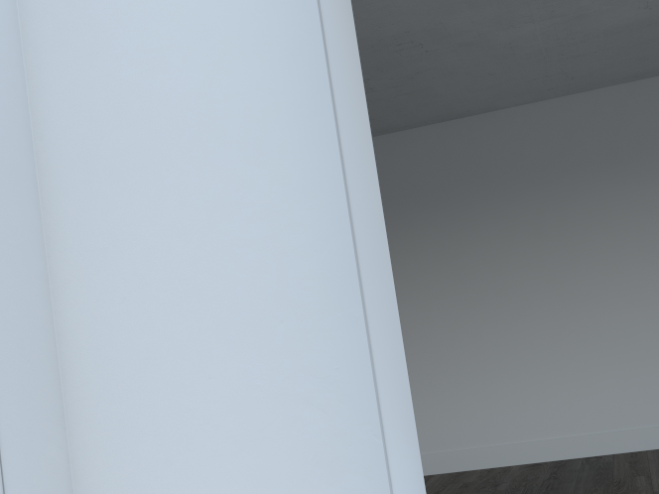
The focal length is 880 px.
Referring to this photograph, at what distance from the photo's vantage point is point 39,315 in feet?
9.54

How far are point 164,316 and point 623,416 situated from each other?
18.9 ft

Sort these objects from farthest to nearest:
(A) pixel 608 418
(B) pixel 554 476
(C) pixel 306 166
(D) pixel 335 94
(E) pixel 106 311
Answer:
1. (A) pixel 608 418
2. (B) pixel 554 476
3. (E) pixel 106 311
4. (C) pixel 306 166
5. (D) pixel 335 94

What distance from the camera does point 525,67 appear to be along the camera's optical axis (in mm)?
6861

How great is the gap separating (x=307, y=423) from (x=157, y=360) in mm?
539

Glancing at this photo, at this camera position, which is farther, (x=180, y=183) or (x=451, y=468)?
(x=451, y=468)

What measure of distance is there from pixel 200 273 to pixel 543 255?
554cm

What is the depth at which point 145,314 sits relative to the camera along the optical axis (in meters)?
2.87

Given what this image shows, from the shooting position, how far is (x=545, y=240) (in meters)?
7.85

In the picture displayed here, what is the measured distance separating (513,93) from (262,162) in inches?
206

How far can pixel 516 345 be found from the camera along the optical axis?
7.86 metres

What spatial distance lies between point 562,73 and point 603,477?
3.25 m

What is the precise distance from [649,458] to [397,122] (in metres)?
3.64

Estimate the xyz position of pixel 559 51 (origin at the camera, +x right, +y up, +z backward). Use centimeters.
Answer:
(173, 148, -654)

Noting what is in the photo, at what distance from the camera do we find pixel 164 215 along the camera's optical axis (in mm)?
2870

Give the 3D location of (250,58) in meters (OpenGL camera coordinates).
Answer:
(-0.25, 0.60, -2.81)

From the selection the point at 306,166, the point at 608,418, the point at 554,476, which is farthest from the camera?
the point at 608,418

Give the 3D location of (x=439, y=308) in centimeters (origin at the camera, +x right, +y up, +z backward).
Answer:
(102, -58, -812)

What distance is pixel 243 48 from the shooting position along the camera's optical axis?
282cm

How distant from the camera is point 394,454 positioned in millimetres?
2295

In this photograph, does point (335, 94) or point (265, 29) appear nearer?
point (335, 94)

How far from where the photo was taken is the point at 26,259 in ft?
9.52

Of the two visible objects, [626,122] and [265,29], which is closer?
[265,29]
